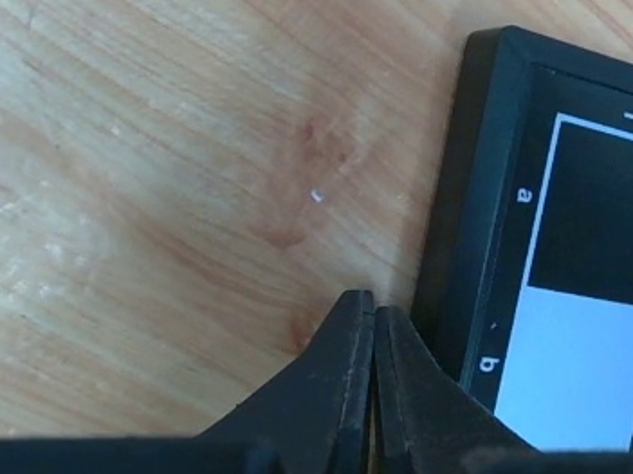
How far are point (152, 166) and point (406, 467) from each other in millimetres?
84

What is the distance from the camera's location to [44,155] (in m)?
0.134

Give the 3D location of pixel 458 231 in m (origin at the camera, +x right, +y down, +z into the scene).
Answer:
(0.027, -0.001, 0.144)

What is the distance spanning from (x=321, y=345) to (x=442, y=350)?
39 mm

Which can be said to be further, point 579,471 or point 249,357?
point 249,357

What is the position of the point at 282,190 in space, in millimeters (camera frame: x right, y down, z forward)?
(-6, -9, 145)

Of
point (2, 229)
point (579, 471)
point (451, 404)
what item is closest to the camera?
point (579, 471)

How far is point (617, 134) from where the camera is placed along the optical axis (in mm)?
148

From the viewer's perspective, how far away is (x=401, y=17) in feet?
0.485

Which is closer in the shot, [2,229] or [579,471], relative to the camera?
[579,471]

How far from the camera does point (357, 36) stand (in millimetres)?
146

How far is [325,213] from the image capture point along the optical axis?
5.83 inches

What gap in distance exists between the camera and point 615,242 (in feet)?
0.493

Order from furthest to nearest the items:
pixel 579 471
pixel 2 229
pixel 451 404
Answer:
pixel 2 229, pixel 451 404, pixel 579 471

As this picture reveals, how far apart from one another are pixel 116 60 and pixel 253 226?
0.037m

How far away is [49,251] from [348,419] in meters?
0.071

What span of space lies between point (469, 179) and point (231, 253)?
0.046 metres

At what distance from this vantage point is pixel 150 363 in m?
0.142

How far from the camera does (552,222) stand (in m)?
0.146

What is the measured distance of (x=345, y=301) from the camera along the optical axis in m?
0.137

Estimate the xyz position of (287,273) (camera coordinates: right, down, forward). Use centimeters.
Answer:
(-0.5, 0.7, 14.7)

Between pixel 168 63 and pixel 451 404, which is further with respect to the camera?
pixel 168 63

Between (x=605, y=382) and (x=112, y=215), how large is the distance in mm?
100
